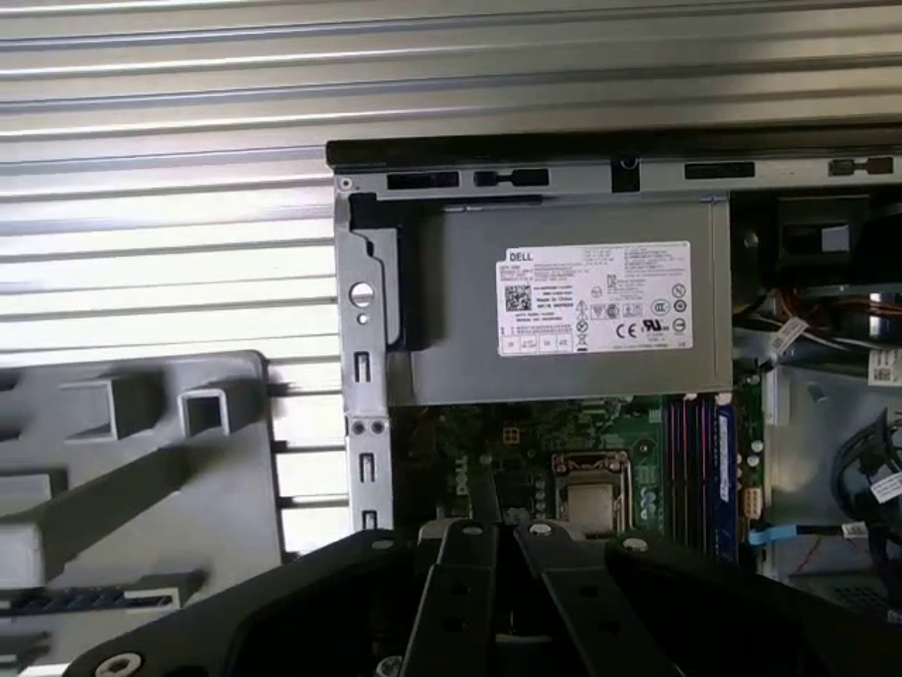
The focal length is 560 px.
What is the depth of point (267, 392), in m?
0.380
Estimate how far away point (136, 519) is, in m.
0.379
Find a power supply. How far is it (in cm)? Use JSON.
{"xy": [564, 318], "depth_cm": 22.2}
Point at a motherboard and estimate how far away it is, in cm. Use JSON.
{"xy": [592, 439], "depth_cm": 36.9}
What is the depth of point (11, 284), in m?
0.377
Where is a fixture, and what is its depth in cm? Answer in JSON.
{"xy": [143, 467], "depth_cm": 33.9}
